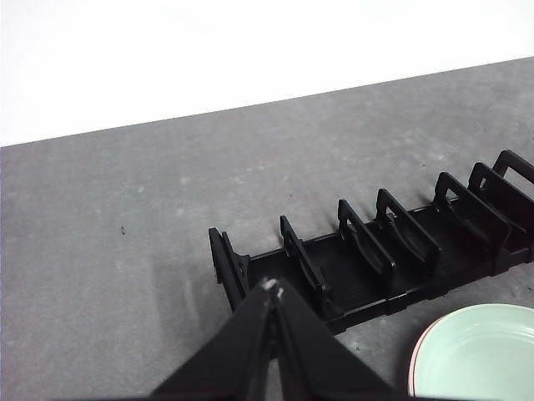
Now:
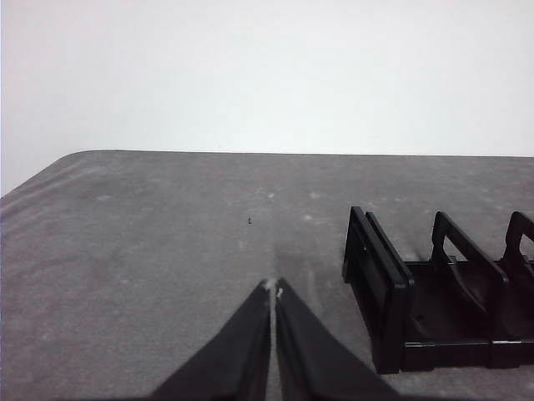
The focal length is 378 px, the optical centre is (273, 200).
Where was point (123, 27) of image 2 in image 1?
out of view
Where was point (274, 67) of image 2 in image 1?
[110, 34]
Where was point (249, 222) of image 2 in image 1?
[123, 232]
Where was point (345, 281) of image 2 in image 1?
[218, 282]
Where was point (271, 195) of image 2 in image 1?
[141, 190]
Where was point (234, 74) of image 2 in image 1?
[65, 49]
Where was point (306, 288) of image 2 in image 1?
[185, 300]
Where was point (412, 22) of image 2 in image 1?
out of view
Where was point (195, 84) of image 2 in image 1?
[22, 67]
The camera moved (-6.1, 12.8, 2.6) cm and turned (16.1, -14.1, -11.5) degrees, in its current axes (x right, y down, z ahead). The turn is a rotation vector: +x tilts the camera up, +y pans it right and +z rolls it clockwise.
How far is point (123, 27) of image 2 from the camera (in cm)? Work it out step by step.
In image 1: out of view, so can't triangulate
Estimated depth: about 65.6 cm
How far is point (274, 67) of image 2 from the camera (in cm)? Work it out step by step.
In image 1: (110, 34)
Lens distortion: small
Without the rotation = (110, 34) rotated by (-16.1, 14.1, 11.5) degrees = (241, 139)
Disparity in y = 139 - 67 = 72 px
Pixels from centre = 139 - 200 = -61 px
Depth = (focal length * move down - pixels from centre * move ahead) / disparity = (378 * 12.8 - (-61) * 2.6) / 72 = (4838.4 - (-158.6)) / 72 = 4997 / 72 = 69.4 cm
